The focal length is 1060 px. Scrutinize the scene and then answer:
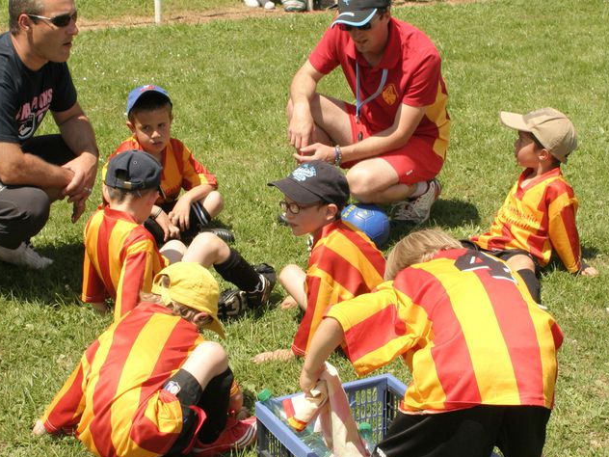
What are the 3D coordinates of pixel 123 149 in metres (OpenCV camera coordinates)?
(-0.99, -0.43, 5.80)

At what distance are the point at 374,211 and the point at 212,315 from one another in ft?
7.17

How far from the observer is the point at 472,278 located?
10.6ft

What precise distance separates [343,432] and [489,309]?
70cm

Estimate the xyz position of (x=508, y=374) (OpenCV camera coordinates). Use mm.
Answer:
(593, 424, 3093)

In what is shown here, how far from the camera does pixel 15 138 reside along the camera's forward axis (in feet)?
17.5

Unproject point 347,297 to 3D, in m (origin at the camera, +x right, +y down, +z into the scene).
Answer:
(0.18, 0.29, 4.54)

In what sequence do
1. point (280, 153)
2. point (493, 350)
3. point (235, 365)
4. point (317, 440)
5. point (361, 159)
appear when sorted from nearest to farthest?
1. point (493, 350)
2. point (317, 440)
3. point (235, 365)
4. point (361, 159)
5. point (280, 153)

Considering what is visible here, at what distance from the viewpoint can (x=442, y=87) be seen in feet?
20.9

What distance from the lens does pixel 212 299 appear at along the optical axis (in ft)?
13.4

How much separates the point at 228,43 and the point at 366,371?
767cm

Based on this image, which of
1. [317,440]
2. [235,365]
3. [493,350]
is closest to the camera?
[493,350]

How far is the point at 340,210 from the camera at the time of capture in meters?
4.67

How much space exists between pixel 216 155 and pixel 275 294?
7.46 ft

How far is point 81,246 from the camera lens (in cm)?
626

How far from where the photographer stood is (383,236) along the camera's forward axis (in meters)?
6.12

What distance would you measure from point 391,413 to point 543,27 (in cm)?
797

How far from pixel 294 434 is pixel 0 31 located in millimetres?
8658

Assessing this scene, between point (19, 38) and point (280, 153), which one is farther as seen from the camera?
point (280, 153)

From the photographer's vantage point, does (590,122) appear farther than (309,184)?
Yes

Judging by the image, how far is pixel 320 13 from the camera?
11.8m

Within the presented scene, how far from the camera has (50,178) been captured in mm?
5469

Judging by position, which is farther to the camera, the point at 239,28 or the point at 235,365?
the point at 239,28
